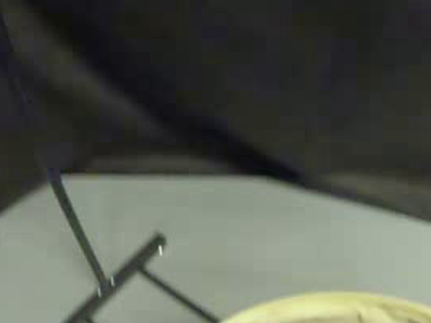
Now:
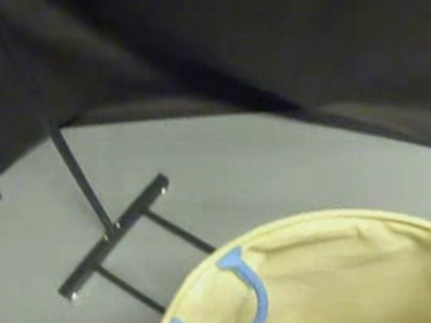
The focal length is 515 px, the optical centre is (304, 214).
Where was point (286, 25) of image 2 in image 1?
[298, 90]
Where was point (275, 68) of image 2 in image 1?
[282, 133]
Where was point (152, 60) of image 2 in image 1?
[159, 115]
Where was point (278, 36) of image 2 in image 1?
[288, 101]
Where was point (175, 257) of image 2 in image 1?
[168, 318]
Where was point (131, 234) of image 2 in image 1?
[124, 291]
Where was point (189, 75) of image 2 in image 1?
[195, 133]
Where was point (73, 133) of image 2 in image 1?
[73, 181]
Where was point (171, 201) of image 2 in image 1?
[168, 261]
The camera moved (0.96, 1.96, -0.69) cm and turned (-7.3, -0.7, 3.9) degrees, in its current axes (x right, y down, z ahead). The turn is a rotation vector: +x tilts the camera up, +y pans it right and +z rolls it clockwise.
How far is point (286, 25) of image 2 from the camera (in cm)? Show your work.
Same point in image 1: (298, 90)
Lens distortion: too large to triangulate
Depth ~ 77.1 cm
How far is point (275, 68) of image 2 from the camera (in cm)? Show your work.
Same point in image 1: (282, 133)
Lens distortion: too large to triangulate
Depth ~ 86.3 cm
